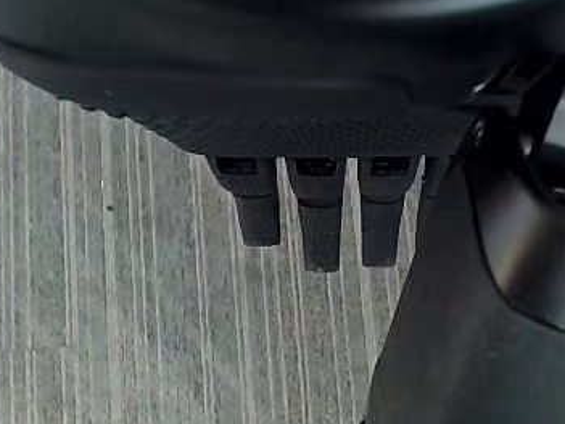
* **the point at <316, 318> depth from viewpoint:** 535 mm
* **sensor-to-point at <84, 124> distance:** 611 mm
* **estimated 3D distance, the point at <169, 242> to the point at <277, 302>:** 138 mm
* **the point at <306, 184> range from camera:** 129 mm
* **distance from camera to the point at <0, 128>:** 622 mm
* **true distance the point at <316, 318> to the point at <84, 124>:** 346 mm
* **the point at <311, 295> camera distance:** 541 mm
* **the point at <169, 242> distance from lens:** 571 mm
